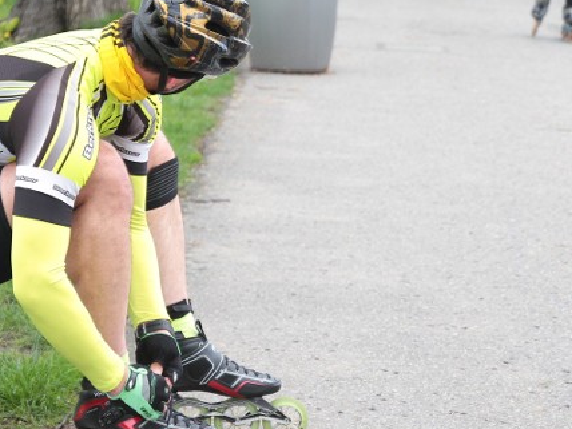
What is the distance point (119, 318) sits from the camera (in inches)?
145

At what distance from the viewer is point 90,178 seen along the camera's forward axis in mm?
3500

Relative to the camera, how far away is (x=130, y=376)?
3.67 m

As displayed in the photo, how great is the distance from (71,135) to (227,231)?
3.10m

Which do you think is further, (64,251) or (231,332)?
(231,332)

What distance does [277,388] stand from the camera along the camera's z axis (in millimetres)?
4157

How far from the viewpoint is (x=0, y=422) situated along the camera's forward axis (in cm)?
420

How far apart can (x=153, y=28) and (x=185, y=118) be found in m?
5.08

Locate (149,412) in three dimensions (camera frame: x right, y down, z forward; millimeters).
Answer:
(-353, 510, 3723)

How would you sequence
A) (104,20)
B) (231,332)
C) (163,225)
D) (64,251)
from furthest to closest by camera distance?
(104,20), (231,332), (163,225), (64,251)

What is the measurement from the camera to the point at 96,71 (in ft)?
11.7

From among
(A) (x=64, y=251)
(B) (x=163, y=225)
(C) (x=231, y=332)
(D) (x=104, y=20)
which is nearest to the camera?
(A) (x=64, y=251)

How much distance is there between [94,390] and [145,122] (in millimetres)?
738

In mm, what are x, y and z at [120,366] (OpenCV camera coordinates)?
(-412, 380, 3601)

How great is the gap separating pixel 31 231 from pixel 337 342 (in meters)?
1.90

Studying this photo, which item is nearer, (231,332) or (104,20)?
(231,332)

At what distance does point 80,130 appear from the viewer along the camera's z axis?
3.37 metres

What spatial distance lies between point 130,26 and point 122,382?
891 mm

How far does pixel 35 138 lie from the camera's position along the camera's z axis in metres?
3.35

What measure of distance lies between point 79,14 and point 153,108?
7388 mm

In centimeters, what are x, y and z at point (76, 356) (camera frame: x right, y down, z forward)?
(-51, 34, 351)

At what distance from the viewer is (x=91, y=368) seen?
354 centimetres

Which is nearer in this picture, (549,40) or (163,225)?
(163,225)
